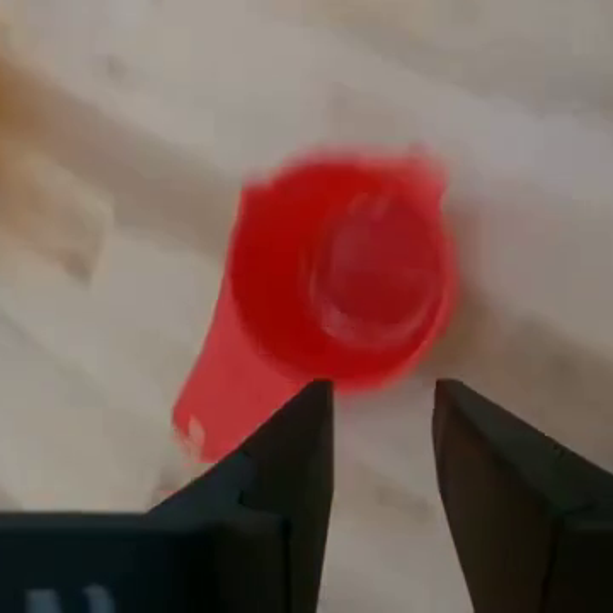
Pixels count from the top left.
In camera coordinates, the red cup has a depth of 23 centimeters.
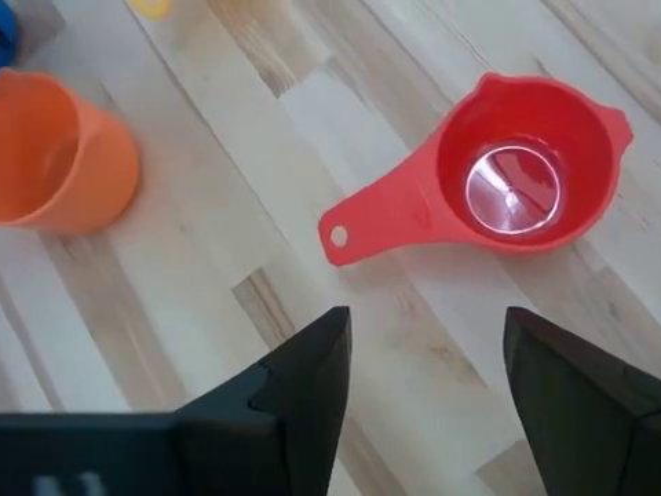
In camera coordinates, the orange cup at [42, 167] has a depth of 28 centimeters.
